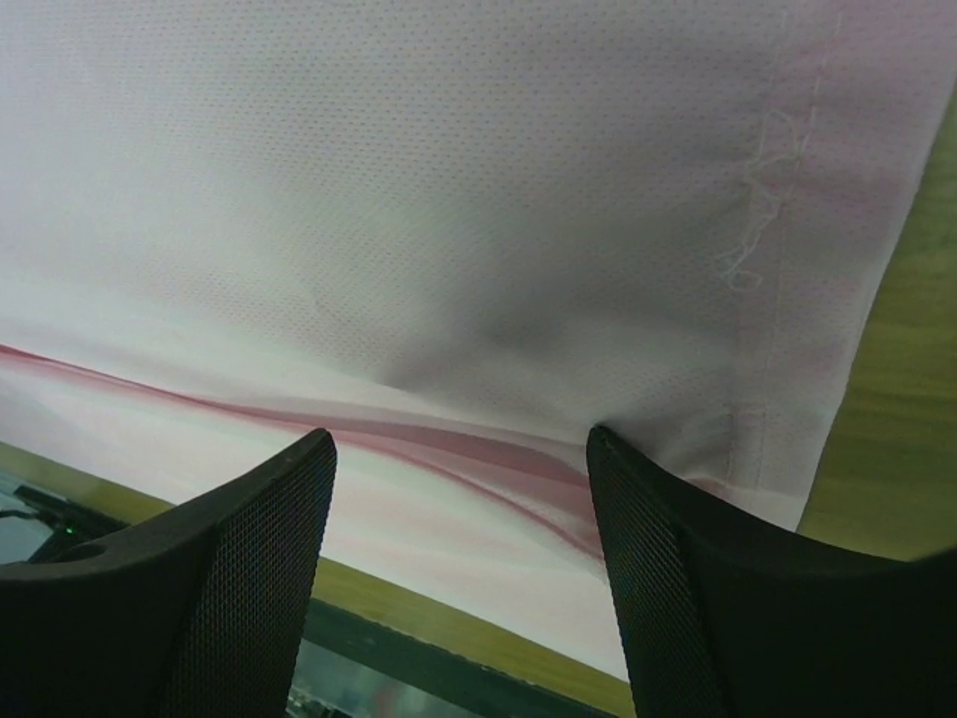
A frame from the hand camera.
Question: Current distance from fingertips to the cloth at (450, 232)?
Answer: 2.2 in

